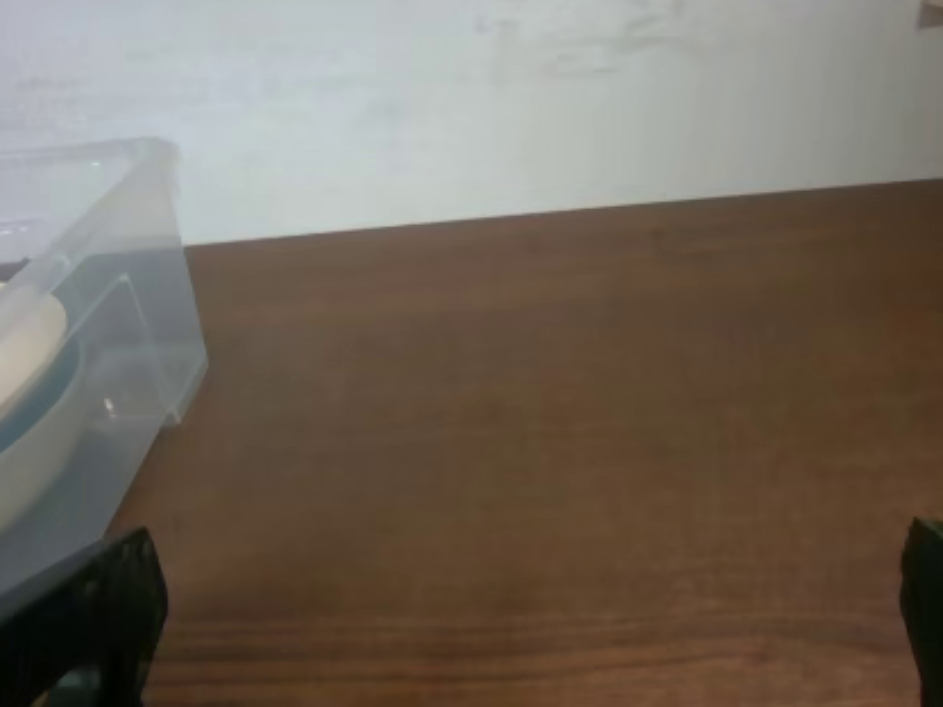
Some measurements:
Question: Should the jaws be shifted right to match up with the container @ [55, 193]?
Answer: No.

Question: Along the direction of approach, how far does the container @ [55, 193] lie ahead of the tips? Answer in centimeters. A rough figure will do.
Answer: 34 centimeters.

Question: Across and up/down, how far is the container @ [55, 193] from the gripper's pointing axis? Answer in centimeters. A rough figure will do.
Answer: Left by 27 centimeters, then down by 5 centimeters.

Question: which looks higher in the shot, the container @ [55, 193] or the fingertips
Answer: The container @ [55, 193].

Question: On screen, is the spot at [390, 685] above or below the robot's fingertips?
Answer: Below.

